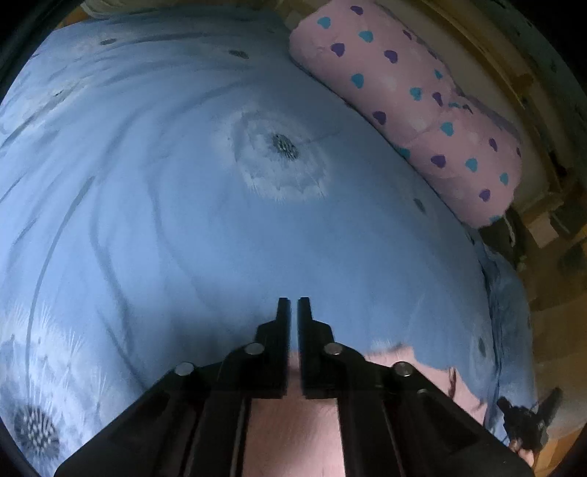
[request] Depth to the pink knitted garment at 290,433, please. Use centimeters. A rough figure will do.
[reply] The pink knitted garment at 290,433 sits about 11 centimeters away.
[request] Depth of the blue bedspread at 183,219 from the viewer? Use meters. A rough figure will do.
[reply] Maybe 0.16 meters.
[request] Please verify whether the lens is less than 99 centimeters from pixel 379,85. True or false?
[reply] True.
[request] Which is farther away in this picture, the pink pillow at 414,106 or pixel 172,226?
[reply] The pink pillow at 414,106.
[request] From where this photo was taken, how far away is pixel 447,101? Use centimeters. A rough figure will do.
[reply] Estimated at 41 centimeters.
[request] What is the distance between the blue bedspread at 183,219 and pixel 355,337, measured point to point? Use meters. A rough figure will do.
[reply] Best guess: 0.18 meters.
